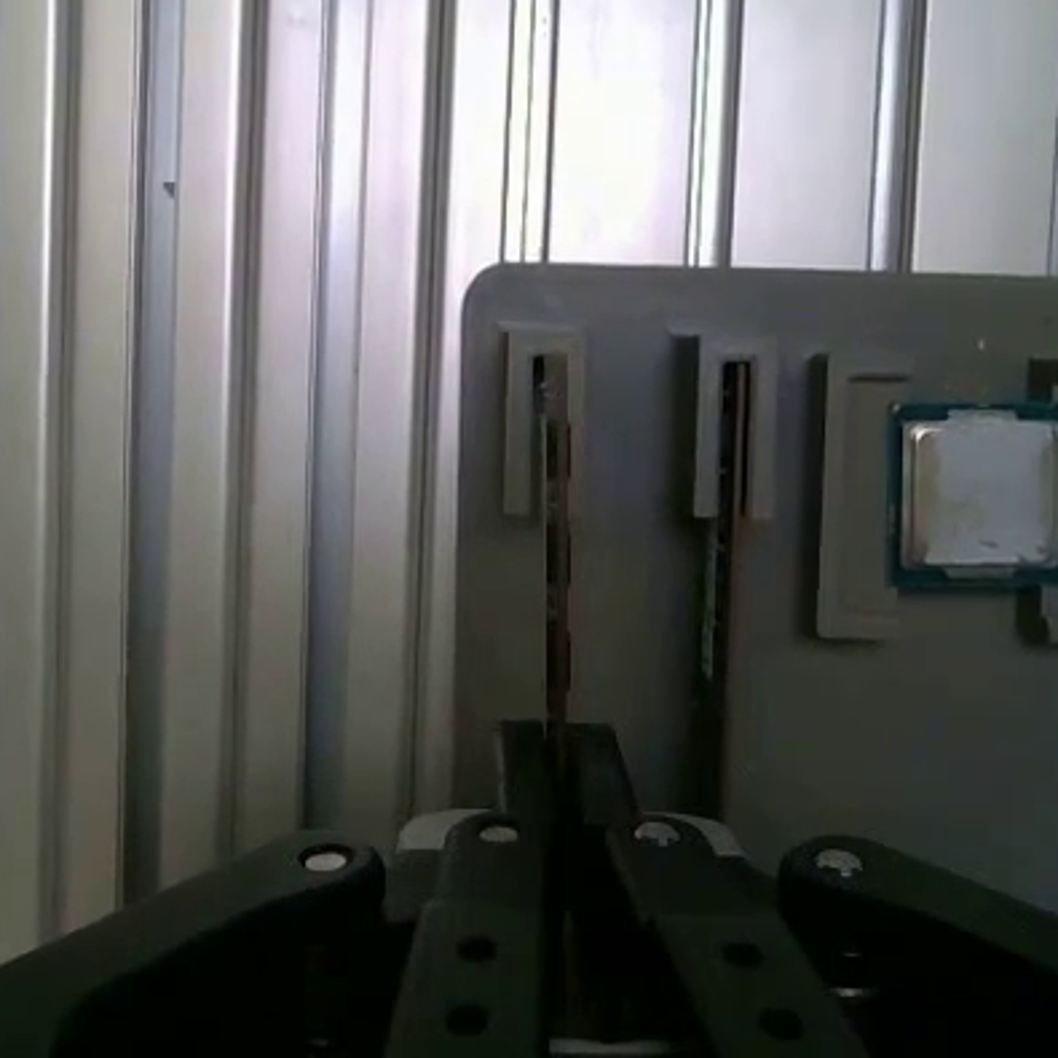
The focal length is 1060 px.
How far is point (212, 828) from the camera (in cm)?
23.1
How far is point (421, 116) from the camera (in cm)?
22.4
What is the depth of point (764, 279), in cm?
21.9
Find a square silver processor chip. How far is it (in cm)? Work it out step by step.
Position in the image: (978, 470)
Endpoints: (979, 577), (982, 409)
Size in pixels = sqrt((982 - 979)^2 + (577 - 409)^2) = 168 px
Actual size ≈ 3.4 cm
Depth = focal length * actual size / size in pixels = 1060 * 3.4 / 168 = 21.5 cm
